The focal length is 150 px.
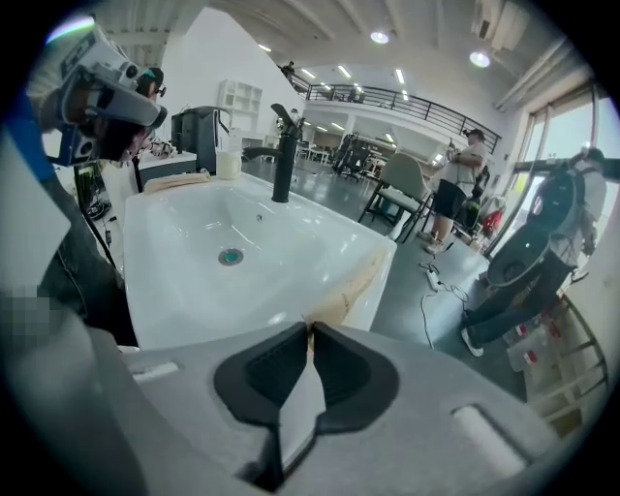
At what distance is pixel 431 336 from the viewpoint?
662 mm

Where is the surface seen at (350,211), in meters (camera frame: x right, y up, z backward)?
(0.502, 0.494, -1.847)

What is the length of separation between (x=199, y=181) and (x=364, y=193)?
3.202m

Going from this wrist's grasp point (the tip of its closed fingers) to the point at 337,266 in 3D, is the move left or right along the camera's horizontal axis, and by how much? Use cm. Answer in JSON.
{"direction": "right", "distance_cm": 4.8}

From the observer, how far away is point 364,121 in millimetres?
4710

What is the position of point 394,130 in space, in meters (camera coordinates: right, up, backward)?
(3.237, 4.657, -4.301)

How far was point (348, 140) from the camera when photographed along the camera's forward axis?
4.055 m

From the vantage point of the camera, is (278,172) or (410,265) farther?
(410,265)

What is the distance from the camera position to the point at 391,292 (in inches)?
35.16

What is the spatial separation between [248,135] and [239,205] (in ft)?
12.032

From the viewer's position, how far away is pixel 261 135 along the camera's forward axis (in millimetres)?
3009

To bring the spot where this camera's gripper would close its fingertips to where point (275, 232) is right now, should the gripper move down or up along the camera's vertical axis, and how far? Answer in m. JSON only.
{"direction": "up", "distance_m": 0.088}

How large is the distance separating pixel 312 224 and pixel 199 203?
0.334 meters

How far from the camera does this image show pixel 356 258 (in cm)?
24.9

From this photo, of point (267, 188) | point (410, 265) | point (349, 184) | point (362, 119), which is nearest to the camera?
point (267, 188)

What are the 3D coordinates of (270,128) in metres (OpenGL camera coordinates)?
(-1.160, 3.418, -3.343)

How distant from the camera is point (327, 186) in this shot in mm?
2696

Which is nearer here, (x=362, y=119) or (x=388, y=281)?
(x=388, y=281)

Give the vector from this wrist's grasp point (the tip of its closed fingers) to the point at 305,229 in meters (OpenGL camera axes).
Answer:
(-0.006, 0.094, -0.190)

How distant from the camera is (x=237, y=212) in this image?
14.75 inches

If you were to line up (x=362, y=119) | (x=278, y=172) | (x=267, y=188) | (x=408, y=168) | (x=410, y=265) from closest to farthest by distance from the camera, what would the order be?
(x=278, y=172) → (x=267, y=188) → (x=408, y=168) → (x=410, y=265) → (x=362, y=119)

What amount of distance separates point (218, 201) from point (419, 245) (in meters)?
2.022

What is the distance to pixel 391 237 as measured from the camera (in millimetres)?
1515

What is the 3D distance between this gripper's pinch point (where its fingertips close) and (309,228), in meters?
0.216

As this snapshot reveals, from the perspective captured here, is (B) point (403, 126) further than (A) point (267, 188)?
Yes

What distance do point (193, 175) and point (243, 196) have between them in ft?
0.642

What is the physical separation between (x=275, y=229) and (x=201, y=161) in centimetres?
243.6
